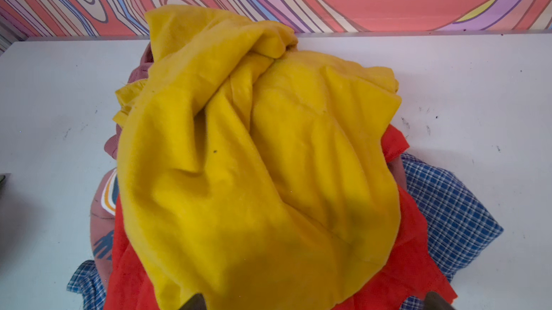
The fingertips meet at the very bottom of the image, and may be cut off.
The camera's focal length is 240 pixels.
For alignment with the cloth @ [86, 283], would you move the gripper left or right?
left
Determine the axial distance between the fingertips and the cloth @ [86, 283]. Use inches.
2.7 inches
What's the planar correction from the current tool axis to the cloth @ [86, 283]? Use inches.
left 6.8 inches; down 2.7 inches
